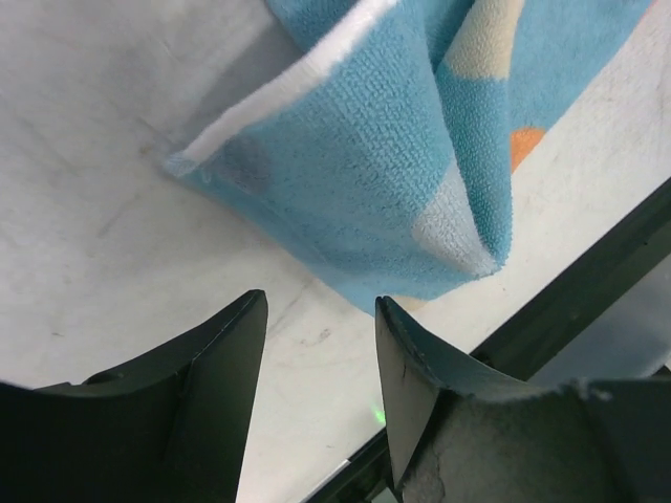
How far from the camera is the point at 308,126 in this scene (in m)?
0.105

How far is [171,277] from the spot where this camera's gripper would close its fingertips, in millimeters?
58

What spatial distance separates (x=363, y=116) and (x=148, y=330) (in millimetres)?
122

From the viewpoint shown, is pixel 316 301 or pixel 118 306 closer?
pixel 118 306

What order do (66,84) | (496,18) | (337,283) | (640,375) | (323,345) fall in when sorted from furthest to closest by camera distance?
1. (640,375)
2. (323,345)
3. (337,283)
4. (496,18)
5. (66,84)

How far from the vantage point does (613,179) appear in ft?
0.920

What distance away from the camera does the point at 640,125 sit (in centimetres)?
25.9

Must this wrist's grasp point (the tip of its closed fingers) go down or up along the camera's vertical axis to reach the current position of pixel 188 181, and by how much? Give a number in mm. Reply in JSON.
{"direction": "up", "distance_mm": 42}

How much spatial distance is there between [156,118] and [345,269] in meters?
0.090

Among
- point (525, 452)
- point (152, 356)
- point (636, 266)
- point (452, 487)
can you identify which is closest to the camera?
point (525, 452)

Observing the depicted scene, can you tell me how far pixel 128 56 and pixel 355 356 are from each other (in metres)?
0.190

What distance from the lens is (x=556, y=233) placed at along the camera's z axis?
0.925 ft

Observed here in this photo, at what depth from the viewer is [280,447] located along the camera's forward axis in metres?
0.262

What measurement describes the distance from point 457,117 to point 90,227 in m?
0.126

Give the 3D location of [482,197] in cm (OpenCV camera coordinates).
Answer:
(4.9, -1.9, 13.4)

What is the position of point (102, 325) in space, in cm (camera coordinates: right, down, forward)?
(-8.7, 2.6, 15.4)

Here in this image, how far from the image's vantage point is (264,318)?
149 mm

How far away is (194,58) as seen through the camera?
121 millimetres

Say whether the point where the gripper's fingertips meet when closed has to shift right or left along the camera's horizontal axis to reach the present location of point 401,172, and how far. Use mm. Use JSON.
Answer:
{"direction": "right", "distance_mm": 23}

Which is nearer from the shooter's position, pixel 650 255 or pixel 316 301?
pixel 316 301

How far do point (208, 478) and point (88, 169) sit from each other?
95mm

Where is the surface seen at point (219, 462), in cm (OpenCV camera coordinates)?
(-2.6, 4.8, 9.4)

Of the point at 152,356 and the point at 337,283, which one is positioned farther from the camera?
the point at 337,283

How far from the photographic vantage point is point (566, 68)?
178 millimetres

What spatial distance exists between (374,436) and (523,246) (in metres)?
0.181

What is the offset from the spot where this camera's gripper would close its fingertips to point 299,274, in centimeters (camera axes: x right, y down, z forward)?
(-1.0, -0.9, 3.9)

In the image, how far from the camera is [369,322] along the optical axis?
234 millimetres
